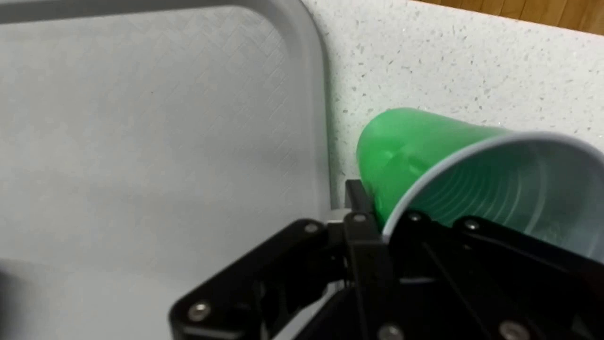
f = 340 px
the point at [21, 263] camera range (cm): 26.7
the point at [99, 115] observed depth (cm): 23.0
the point at [242, 298] depth (cm): 8.9
distance from the point at [99, 115] to the point at [242, 298] (cm): 19.7
camera depth of the point at [346, 157] (cm): 23.9
distance from the point at [573, 93] to the point at [437, 38] (cm): 9.6
dist the point at [346, 157] to the point at [339, 191] (cm): 2.6
